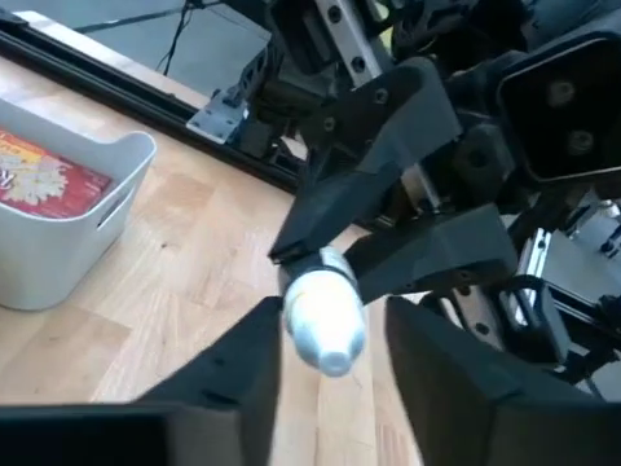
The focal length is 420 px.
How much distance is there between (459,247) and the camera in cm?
14.2

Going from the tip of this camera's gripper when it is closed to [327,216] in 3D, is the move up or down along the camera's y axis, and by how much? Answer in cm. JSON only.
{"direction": "up", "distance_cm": 2.5}

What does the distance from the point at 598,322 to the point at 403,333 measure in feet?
2.176

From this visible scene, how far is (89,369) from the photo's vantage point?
24.0 centimetres

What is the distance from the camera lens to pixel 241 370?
6.7cm

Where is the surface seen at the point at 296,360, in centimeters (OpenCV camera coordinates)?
(-1.1, 9.7, 31.9)

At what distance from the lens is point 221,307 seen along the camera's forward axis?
12.81 inches

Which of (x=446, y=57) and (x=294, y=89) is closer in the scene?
(x=446, y=57)

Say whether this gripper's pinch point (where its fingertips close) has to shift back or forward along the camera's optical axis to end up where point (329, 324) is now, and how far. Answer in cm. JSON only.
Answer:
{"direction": "back", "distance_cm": 2.9}

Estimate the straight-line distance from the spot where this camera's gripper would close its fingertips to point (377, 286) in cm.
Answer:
2.0

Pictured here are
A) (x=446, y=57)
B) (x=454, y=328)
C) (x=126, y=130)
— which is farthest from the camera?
(x=126, y=130)

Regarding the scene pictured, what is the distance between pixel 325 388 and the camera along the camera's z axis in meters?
0.310

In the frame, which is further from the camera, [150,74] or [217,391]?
[150,74]

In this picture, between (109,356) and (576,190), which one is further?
(109,356)

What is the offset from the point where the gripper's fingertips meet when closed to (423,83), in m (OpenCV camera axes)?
(0.029, -0.066, 0.021)

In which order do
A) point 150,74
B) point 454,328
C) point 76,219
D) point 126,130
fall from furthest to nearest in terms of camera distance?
point 150,74
point 126,130
point 76,219
point 454,328

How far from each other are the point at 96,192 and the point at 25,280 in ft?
0.297

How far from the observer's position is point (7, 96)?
0.408 metres

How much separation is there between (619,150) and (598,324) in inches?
23.52

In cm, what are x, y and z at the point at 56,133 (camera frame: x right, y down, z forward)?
(-19.5, -7.6, 31.3)

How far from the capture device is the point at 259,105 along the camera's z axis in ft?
1.622

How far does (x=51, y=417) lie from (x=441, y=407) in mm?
63

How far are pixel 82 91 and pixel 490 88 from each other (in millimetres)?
476

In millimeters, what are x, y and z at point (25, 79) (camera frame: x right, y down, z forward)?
(-316, -170, 449)

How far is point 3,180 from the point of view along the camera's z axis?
259mm

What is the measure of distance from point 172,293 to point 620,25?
0.955 ft

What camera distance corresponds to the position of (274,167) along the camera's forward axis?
519mm
